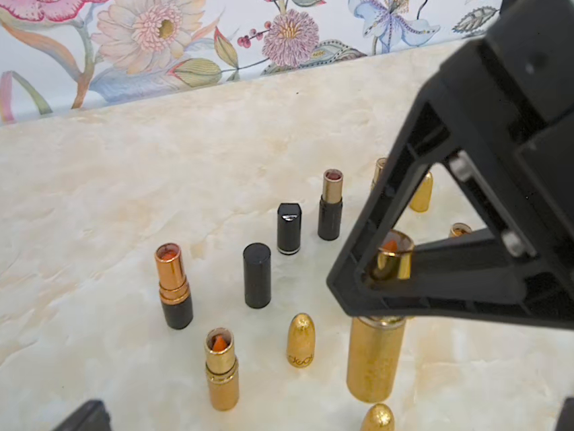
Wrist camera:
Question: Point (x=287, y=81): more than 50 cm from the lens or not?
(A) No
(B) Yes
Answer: (B)

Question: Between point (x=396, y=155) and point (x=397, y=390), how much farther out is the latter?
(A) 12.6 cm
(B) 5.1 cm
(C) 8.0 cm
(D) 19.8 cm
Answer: (D)

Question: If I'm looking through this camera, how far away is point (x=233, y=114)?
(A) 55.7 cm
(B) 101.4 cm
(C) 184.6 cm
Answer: (A)

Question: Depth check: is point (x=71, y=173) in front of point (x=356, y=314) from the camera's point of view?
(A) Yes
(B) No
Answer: (B)

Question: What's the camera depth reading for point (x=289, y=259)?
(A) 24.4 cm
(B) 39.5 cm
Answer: (B)

